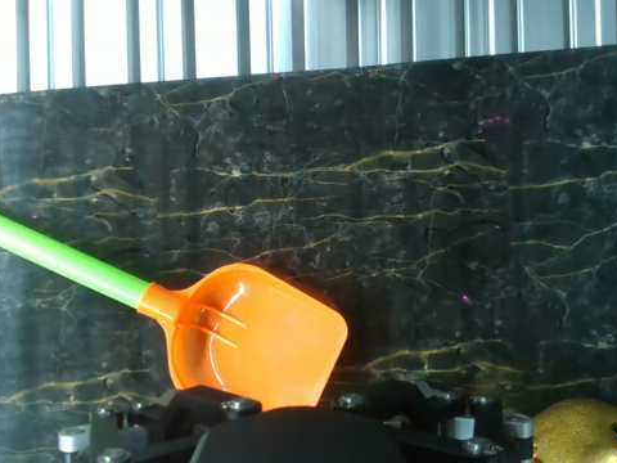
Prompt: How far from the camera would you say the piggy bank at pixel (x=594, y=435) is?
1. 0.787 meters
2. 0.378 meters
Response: 2.

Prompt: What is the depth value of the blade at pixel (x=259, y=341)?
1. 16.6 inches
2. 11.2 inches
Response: 1.

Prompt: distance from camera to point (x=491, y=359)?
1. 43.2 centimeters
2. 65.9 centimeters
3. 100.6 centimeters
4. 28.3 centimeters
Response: 1.

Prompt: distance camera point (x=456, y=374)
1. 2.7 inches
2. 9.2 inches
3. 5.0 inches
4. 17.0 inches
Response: 4.

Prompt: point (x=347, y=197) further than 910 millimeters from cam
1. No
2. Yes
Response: 1.

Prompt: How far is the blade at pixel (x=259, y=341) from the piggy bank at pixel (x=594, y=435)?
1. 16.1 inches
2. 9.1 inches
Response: 2.

